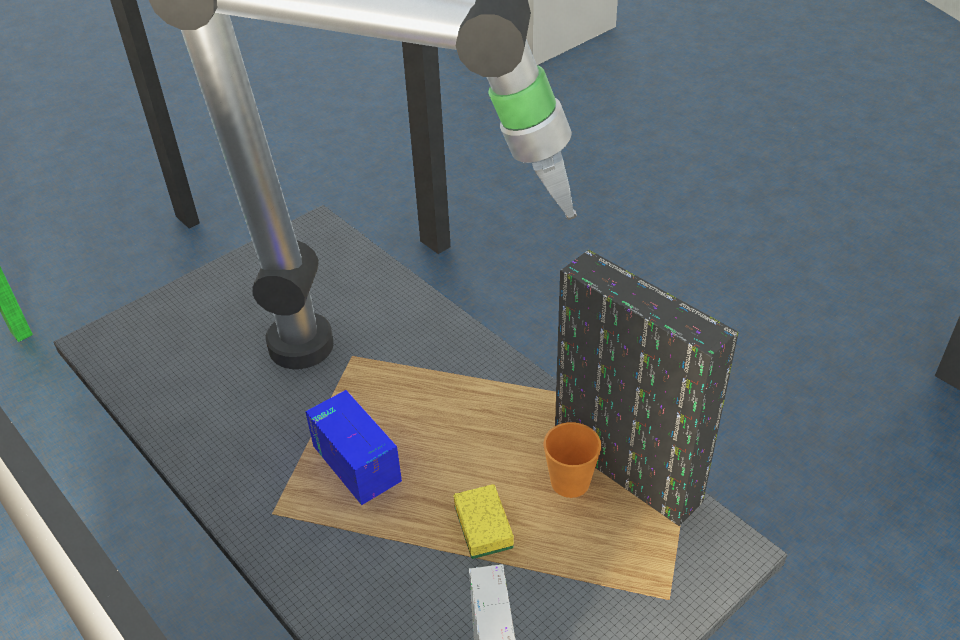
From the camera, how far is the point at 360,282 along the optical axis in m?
1.652

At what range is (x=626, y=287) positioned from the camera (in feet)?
3.763

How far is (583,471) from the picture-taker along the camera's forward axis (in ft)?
4.155

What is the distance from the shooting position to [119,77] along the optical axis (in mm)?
3885

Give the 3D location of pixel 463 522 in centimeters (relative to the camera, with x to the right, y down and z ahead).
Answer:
(-2.1, 26.0, 126.0)

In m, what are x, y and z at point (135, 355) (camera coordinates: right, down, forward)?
(-0.540, 0.056, 1.541)

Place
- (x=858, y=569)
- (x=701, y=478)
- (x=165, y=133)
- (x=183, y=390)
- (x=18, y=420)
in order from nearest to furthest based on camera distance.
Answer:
(x=701, y=478), (x=183, y=390), (x=858, y=569), (x=18, y=420), (x=165, y=133)

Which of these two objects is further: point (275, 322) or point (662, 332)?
point (275, 322)

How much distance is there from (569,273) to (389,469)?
37.0 centimetres

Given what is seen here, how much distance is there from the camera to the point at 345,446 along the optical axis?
129.5 cm

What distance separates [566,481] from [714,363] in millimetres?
299

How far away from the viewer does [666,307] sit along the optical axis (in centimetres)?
112.0

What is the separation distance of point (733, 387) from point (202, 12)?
1843mm

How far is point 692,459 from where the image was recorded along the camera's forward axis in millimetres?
1184

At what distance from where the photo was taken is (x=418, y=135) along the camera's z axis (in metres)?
2.768

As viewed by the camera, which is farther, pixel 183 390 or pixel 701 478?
pixel 183 390

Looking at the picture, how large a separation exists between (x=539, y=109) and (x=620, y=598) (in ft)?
1.972
